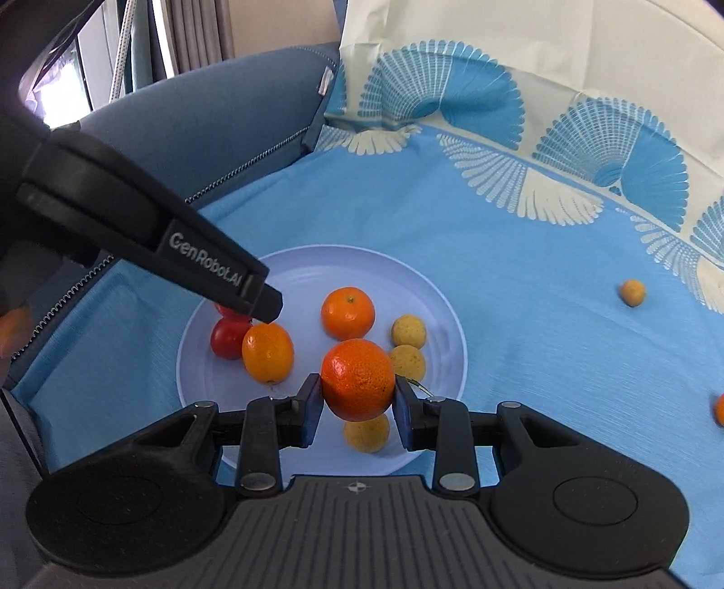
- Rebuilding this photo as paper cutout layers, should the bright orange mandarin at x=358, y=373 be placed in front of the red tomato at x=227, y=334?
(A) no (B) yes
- B
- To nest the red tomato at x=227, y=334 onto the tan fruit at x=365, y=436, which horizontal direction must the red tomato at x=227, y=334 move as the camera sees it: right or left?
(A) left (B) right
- B
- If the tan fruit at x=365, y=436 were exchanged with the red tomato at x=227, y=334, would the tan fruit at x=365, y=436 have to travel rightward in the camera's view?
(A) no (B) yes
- A
